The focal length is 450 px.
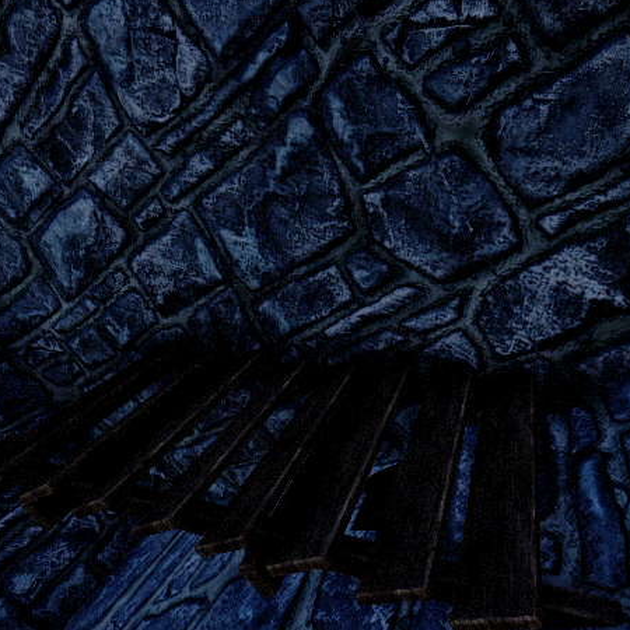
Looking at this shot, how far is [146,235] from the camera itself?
3723 mm

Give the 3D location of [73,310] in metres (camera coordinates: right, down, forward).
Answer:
(-2.25, -0.03, 4.44)

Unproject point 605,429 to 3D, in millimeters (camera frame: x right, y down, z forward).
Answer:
(1637, 642, 2353)

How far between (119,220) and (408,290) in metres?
2.38

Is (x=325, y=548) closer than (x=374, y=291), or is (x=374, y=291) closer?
(x=325, y=548)

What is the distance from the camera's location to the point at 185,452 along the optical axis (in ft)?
15.4

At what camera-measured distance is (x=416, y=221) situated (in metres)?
2.79

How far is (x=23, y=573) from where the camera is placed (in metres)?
4.31

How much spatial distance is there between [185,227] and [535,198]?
2454 millimetres

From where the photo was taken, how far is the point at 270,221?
127 inches

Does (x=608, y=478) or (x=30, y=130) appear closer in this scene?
(x=608, y=478)

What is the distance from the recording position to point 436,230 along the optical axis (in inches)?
109

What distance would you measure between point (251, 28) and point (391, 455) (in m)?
3.06

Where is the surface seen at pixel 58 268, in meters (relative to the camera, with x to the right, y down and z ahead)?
(-2.29, -0.41, 4.29)

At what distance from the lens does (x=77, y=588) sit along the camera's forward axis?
4.55 meters

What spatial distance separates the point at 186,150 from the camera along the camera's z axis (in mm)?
3265

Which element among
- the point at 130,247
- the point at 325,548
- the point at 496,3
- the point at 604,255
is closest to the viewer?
the point at 325,548

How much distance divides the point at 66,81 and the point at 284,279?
2071 millimetres

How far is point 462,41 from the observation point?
234 centimetres

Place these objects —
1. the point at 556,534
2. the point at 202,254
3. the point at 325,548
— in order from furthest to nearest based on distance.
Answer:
the point at 202,254
the point at 556,534
the point at 325,548

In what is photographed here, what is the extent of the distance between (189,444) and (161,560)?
43.6 inches

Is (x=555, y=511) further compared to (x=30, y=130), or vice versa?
(x=30, y=130)

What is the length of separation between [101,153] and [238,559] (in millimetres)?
3281
